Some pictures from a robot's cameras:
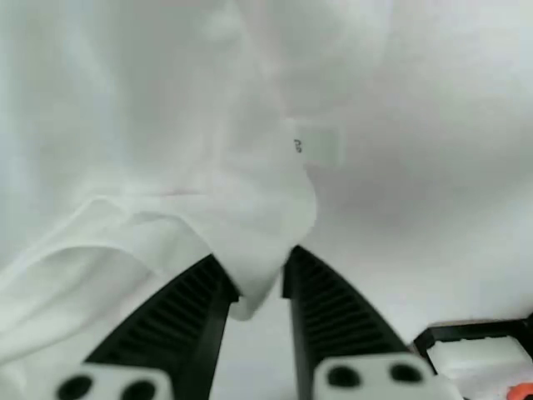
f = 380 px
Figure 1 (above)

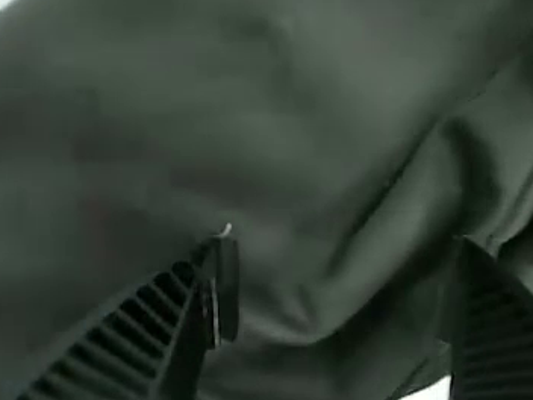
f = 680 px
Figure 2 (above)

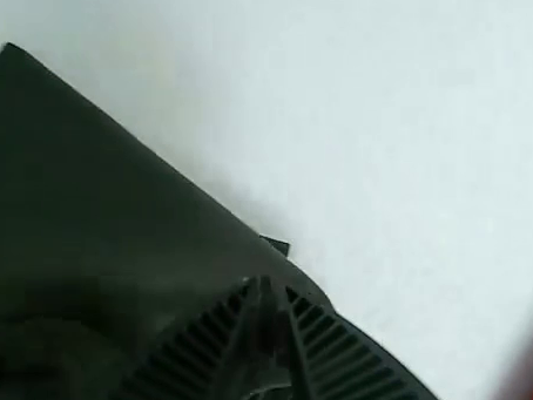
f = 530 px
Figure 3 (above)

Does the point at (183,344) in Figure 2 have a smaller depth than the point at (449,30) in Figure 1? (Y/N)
Y.
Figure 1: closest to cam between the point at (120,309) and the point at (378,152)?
The point at (378,152).
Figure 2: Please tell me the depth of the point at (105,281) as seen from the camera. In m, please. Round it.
About 0.16m.
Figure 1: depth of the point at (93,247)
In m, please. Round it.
About 0.16m.
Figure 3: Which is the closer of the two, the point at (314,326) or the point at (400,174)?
The point at (314,326).
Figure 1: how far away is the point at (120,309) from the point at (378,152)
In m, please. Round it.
About 0.14m.
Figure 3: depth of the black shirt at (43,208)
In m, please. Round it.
About 0.20m.
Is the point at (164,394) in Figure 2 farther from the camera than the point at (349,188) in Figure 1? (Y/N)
N.
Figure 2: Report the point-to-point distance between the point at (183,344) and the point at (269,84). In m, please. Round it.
About 0.06m.
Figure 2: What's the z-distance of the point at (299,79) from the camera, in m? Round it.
About 0.14m.
